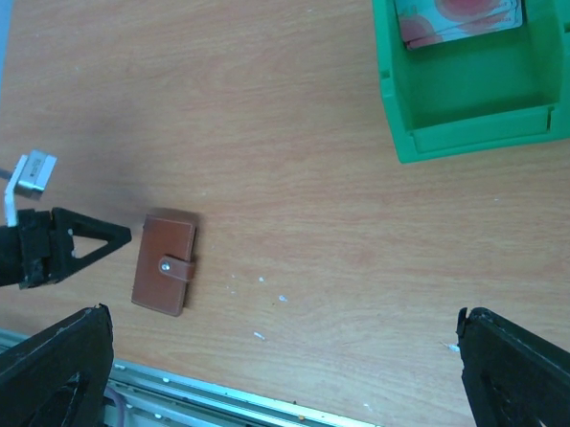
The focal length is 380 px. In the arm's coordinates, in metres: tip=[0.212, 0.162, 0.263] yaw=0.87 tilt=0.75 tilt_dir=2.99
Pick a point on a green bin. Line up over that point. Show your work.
Green bin: at (500, 89)
Going straight down, the gripper lands at: (414, 279)
Gap right in the picture ≈ 0.077 m
Gap up in the picture ≈ 0.157 m
Picture right, in the arm's axes = (cos(yaw), sin(yaw)) = (cos(0.87), sin(0.87)) = (0.645, 0.764)
Picture up, in the arm's axes = (-sin(yaw), cos(yaw)) = (-0.764, 0.645)
Move = gap right * picture right + gap up * picture up = 0.077 * (0.645, 0.764) + 0.157 * (-0.764, 0.645) = (-0.070, 0.160) m
Goal = tip + move = (0.212, 0.162) + (-0.070, 0.160) = (0.142, 0.322) m
Length of the move = sqrt((-0.070)^2 + 0.160^2) = 0.175 m
Lined up before the move (within 0.02 m)? 0.175 >= 0.02, so no
